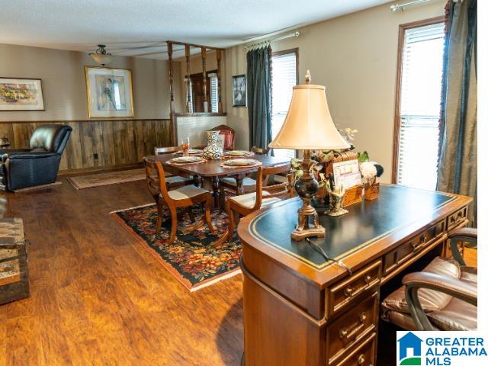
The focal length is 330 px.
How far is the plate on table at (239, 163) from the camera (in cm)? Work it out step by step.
Endpoints: (223, 163), (260, 163)
Actual size ≈ 36.1 cm
Size in pixels = 260 - 223 = 37 px
Depth = focal length × actual size / size in pixels = 330 × 36.1 / 37 = 322.0 cm
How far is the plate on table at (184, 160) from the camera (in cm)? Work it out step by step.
Endpoints: (168, 160), (205, 159)
Actual size ≈ 37.3 cm
Size in pixels = √((205 - 168)² + (160 - 159)²) = 37 px
Depth = focal length × actual size / size in pixels = 330 × 37.3 / 37 = 332.7 cm
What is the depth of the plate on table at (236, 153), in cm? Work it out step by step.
Endpoints: (224, 153), (253, 153)
Actual size ≈ 34.3 cm
Size in pixels = 253 - 224 = 29 px
Depth = focal length × actual size / size in pixels = 330 × 34.3 / 29 = 390.3 cm
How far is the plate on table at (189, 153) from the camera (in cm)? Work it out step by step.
Endpoints: (175, 152), (203, 150)
Actual size ≈ 34.3 cm
Size in pixels = √((203 - 175)² + (152 - 150)²) = 28 px
Depth = focal length × actual size / size in pixels = 330 × 34.3 / 28 = 404.2 cm
